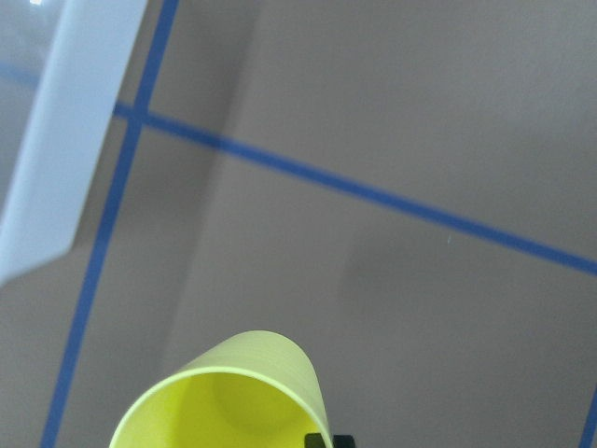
The distance between the lens and point <547, 189> is 33.3 cm.
The distance between the lens and point <358, 217> is 32.0 cm.
The distance between the lens and point <296, 265> is 31.7 cm.
The distance between the lens and point <534, 302> is 33.4 cm.
The distance between the lens and point <578, 201> is 33.5 cm.
The distance between the lens and point <189, 282> is 31.0 cm.
